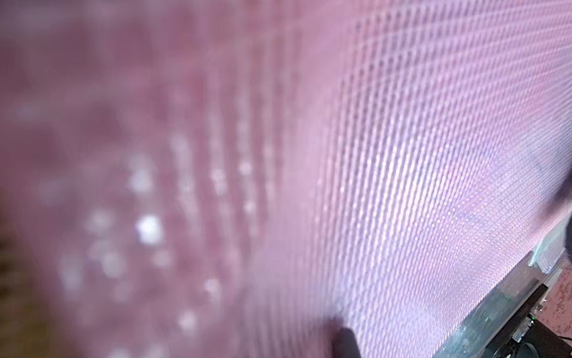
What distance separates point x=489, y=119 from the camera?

8.9 centimeters

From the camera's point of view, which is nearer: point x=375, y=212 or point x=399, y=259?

point x=375, y=212

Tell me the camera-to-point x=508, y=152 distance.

11.9 centimeters

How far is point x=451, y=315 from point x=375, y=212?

12.1 centimeters

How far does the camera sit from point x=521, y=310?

45.1 centimeters

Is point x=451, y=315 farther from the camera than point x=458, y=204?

yep

